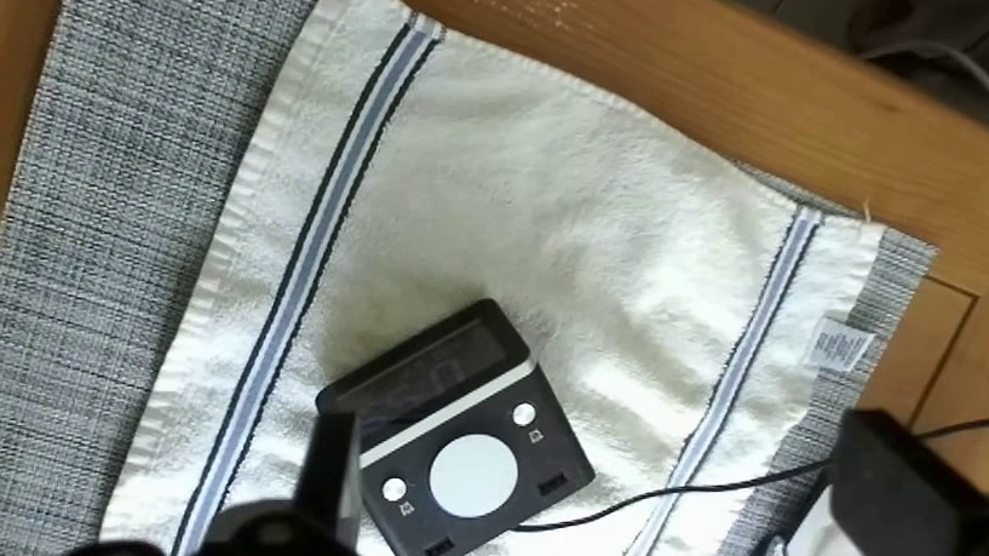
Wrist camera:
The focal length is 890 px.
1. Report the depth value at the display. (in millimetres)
411
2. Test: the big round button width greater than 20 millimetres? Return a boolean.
True
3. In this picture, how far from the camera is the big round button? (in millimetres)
400
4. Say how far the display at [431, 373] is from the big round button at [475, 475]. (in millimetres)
51
